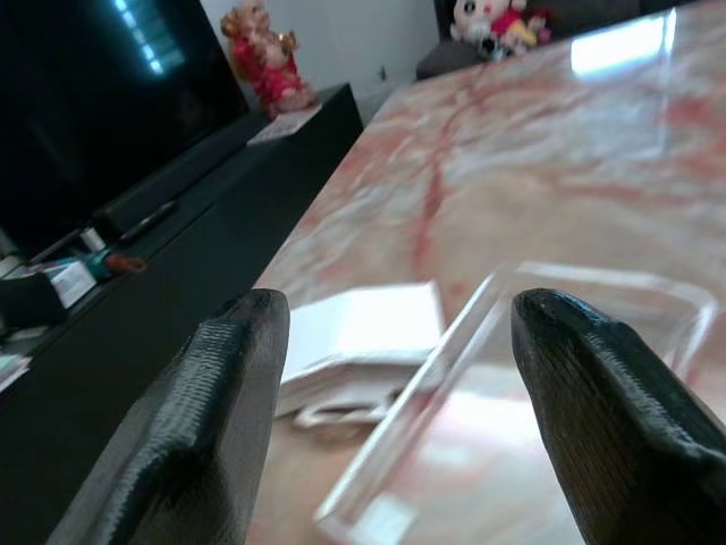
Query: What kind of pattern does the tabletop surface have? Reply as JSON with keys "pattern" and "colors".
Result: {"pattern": "marbled", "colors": ["red", "white", "beige"]}
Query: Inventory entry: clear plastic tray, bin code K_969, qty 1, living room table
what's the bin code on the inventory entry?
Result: K_969
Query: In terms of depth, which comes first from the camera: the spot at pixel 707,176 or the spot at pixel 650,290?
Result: the spot at pixel 650,290
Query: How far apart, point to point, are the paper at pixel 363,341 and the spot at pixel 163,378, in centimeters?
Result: 20.4 centimeters
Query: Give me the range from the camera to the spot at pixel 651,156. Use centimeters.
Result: 36.1 centimeters
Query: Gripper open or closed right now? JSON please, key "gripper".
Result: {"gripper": "open"}
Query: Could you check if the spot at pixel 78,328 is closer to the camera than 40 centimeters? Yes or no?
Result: no
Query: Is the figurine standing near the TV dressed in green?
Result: No, the figurine near the TV is red and gold-toned, not green.
